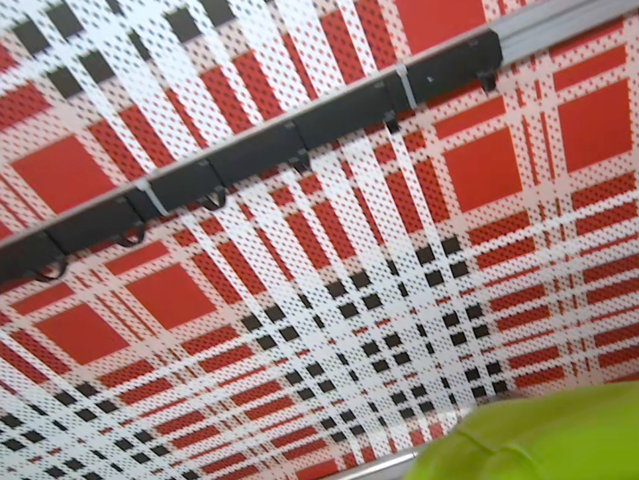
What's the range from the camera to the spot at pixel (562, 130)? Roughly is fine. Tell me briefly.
Roughly 0.40 metres from the viewpoint.
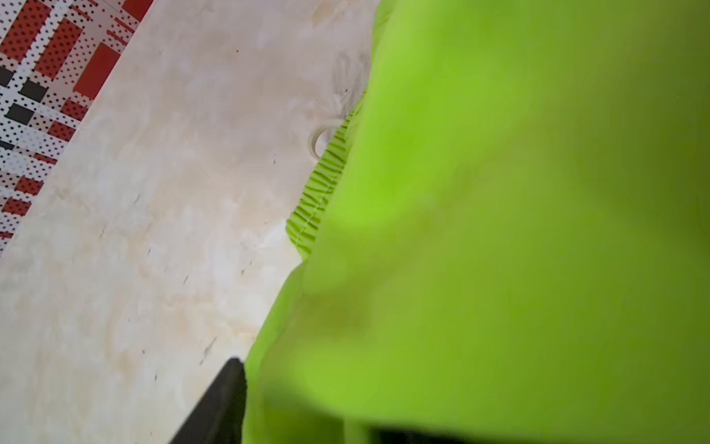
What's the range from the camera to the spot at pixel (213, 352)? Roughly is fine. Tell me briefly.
Roughly 0.21 metres from the viewpoint.
